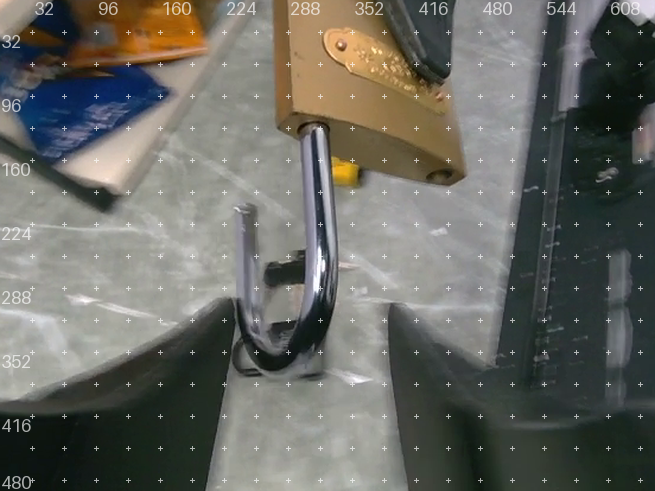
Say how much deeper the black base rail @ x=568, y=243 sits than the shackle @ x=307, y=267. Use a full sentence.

The extra depth of the black base rail @ x=568, y=243 over the shackle @ x=307, y=267 is 35.9 centimetres.

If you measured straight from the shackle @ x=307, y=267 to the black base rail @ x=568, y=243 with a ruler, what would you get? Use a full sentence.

The distance separating the shackle @ x=307, y=267 and the black base rail @ x=568, y=243 is roughly 43.7 centimetres.

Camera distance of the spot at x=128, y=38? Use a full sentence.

The scene depth at the spot at x=128, y=38 is 59.9 centimetres.

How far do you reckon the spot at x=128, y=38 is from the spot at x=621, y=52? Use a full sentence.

The distance separating the spot at x=128, y=38 and the spot at x=621, y=52 is roughly 56.2 centimetres.

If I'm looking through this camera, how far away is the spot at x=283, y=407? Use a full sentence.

The camera sees the spot at x=283, y=407 at a depth of 41.6 centimetres.

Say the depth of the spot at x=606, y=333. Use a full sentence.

The camera is separated from the spot at x=606, y=333 by 41.7 centimetres.

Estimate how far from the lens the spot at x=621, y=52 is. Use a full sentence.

Looking through the camera, the spot at x=621, y=52 is about 43.6 centimetres away.

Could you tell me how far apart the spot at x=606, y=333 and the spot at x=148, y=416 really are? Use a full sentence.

Taking depth into account, the spot at x=606, y=333 and the spot at x=148, y=416 are 44.4 centimetres apart.

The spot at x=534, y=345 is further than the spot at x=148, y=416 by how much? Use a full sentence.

The depth gap between the spot at x=148, y=416 and the farther spot at x=534, y=345 is 34.2 centimetres.

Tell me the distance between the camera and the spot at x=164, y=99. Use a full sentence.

The camera is separated from the spot at x=164, y=99 by 58.7 centimetres.

